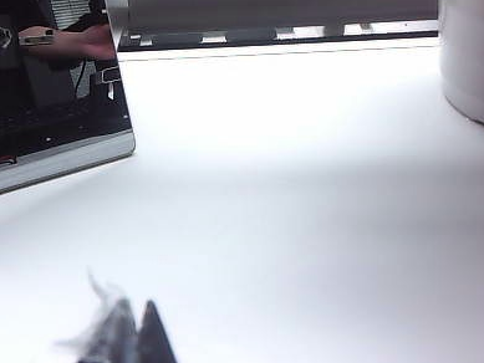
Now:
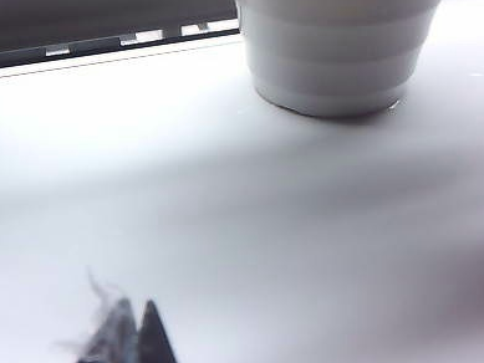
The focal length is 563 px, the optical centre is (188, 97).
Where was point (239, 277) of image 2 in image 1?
[439, 297]
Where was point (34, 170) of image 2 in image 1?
[212, 153]
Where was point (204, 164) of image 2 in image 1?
[390, 171]
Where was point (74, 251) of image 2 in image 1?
[258, 239]
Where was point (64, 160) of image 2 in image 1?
[241, 147]
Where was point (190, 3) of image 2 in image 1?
[364, 1]
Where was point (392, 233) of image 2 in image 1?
out of view
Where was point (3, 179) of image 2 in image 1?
[183, 157]
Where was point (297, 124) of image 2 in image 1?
out of view
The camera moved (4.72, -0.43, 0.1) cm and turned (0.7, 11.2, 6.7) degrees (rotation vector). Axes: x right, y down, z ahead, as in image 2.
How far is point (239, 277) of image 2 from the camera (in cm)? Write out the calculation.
Match in image 1: (439, 297)
Lens distortion: small
Corrected for the turn = (439, 297) rotated by (-0.7, -11.2, -6.7) degrees = (337, 268)
Disparity in x = 337 - 239 = 98 px
Pixels from centre = 337 - 188 = 149 px
Depth = (focal length · move right - pixels from centre · move ahead) / disparity = (563 · 4.72 - 149 · 0.1) / 98 = (2657.36 - 14.9) / 98 = 2642.46 / 98 = 27.0 cm
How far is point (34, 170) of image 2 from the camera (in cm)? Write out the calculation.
Match in image 1: (212, 153)
Lens distortion: small
Corrected for the turn = (212, 153) rotated by (-0.7, -11.2, -6.7) degrees = (108, 164)
Disparity in x = 108 - 34 = 74 px
Pixels from centre = 108 - 188 = -80 px
Depth = (focal length · move right - pixels from centre · move ahead) / disparity = (563 · 4.72 - (-80) · 0.1) / 74 = (2657.36 - (-8)) / 74 = 2665.36 / 74 = 36.0 cm
